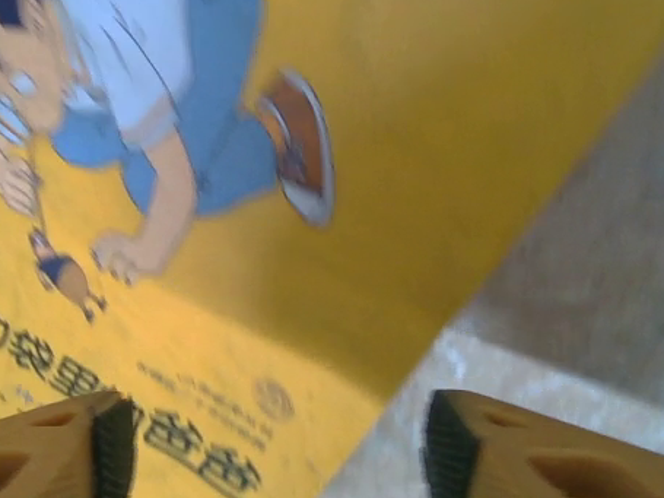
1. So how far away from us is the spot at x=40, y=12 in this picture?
around 9.9 centimeters
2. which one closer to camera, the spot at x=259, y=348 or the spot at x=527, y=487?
the spot at x=527, y=487
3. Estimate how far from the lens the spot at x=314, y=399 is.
around 11.2 centimeters
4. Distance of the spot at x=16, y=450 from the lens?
around 6.9 centimeters
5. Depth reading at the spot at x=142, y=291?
around 12.1 centimeters
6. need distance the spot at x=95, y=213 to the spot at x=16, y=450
around 5.8 centimeters
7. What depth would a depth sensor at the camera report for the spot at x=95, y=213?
around 11.6 centimeters
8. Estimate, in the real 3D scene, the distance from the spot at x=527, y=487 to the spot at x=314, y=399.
around 5.2 centimeters
